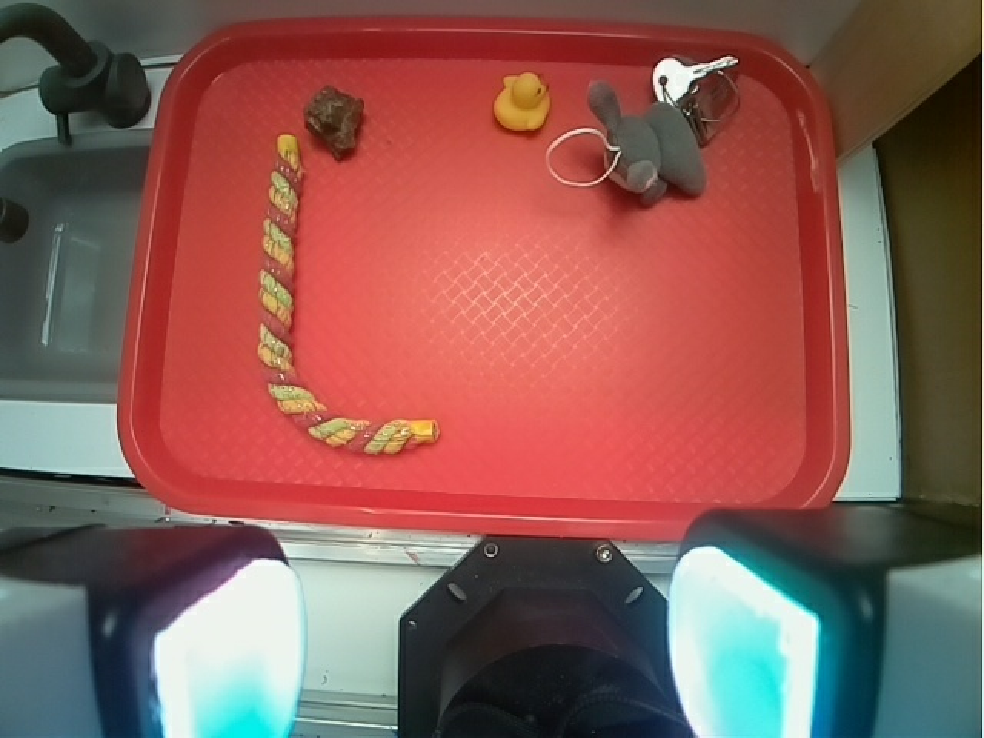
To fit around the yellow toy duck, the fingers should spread 1.3 inches.
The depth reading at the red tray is 11.5 inches.
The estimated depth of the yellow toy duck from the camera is 11.7 inches.
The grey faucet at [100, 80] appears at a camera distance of 11.3 inches.
